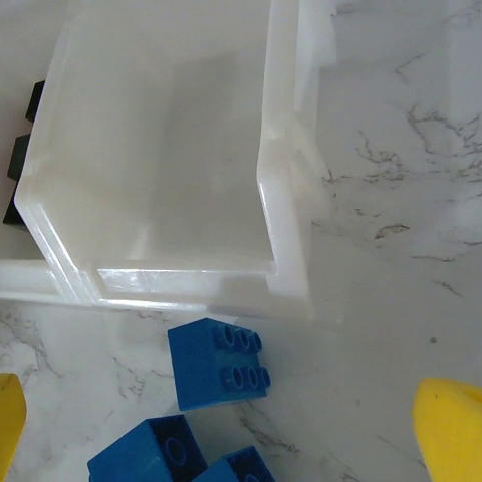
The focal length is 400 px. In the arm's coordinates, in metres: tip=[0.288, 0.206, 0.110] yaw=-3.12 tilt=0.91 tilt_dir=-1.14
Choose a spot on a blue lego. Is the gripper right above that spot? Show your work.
Blue lego: at (243, 466)
Where the gripper would land: (318, 398)
Offset right in the image ~ -0.030 m
Offset up in the image ~ -0.026 m
Image right, in the arm's axes = (cos(yaw), sin(yaw)) = (cos(-3.12), sin(-3.12)) = (-1.000, -0.022)
Image up, in the arm's axes = (-sin(yaw), cos(yaw)) = (0.022, -1.000)
Move = offset right * image right + offset up * image up = -0.030 * (-1.000, -0.022) + (-0.026) * (0.022, -1.000) = (0.029, 0.027) m
New position = tip + move = (0.288, 0.206) + (0.029, 0.027) = (0.317, 0.233) m
Distance to move = sqrt(0.029**2 + 0.027**2) = 0.040 m
Lined up (within 0.02 m)? 0.040 >= 0.02, so no
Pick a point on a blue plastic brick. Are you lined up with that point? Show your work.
Blue plastic brick: at (214, 353)
Where the gripper would land: (318, 398)
Offset right in the image ~ -0.029 m
Offset up in the image ~ 0.017 m
Image right, in the arm's axes = (cos(yaw), sin(yaw)) = (cos(-3.12), sin(-3.12)) = (-1.000, -0.022)
Image up, in the arm's axes = (-sin(yaw), cos(yaw)) = (0.022, -1.000)
Move = offset right * image right + offset up * image up = -0.029 * (-1.000, -0.022) + 0.017 * (0.022, -1.000) = (0.029, -0.016) m
New position = tip + move = (0.288, 0.206) + (0.029, -0.016) = (0.317, 0.190) m
Distance to move = sqrt(0.029**2 + (-0.016)**2) = 0.033 m
Lined up (within 0.02 m)? 0.033 >= 0.02, so no
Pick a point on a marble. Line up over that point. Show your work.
Marble: at (424, 265)
Where the gripper would land: (318, 398)
Offset right in the image ~ 0.050 m
Offset up in the image ~ 0.053 m
Image right, in the arm's axes = (cos(yaw), sin(yaw)) = (cos(-3.12), sin(-3.12)) = (-1.000, -0.022)
Image up, in the arm's axes = (-sin(yaw), cos(yaw)) = (0.022, -1.000)
Move = offset right * image right + offset up * image up = 0.050 * (-1.000, -0.022) + 0.053 * (0.022, -1.000) = (-0.049, -0.054) m
New position = tip + move = (0.288, 0.206) + (-0.049, -0.054) = (0.239, 0.152) m
Distance to move = sqrt((-0.049)**2 + (-0.054)**2) = 0.073 m
Lined up before moving (within 0.02 m)? 0.073 >= 0.02, so no
